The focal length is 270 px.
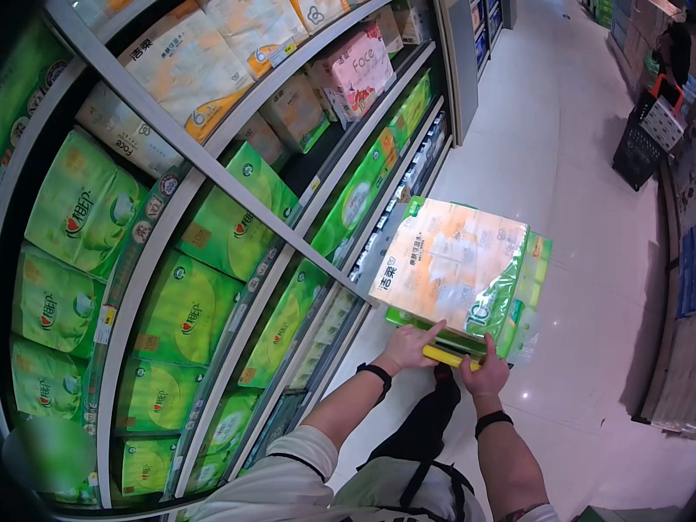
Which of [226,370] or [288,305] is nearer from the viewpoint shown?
[226,370]

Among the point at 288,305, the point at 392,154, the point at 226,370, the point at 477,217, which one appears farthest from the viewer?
the point at 392,154

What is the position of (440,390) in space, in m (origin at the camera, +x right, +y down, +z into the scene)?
(0.422, 0.613, 1.097)

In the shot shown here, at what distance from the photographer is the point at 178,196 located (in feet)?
1.385

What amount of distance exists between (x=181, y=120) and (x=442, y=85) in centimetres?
134.4

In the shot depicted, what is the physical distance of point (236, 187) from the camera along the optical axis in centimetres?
48.3

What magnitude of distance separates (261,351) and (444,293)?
2.126ft

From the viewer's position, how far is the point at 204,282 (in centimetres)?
57.2

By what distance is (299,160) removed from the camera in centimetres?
89.2

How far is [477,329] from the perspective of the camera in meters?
0.482

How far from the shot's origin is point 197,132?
0.427 metres

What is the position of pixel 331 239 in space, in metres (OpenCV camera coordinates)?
(-0.061, -0.076, 0.963)

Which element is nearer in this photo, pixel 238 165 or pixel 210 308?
pixel 238 165

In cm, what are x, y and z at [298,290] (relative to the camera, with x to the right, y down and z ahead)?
(-17.3, 10.3, 92.0)

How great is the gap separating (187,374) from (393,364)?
0.548m

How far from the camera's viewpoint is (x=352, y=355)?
1366mm

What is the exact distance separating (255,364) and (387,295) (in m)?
0.568

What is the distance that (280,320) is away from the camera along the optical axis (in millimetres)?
886

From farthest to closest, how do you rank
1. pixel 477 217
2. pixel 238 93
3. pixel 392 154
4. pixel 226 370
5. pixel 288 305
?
pixel 392 154 > pixel 288 305 > pixel 226 370 > pixel 477 217 > pixel 238 93

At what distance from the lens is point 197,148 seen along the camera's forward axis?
1.241 feet

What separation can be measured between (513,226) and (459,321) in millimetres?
247

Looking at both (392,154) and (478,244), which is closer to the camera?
(478,244)

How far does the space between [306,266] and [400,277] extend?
0.412 metres
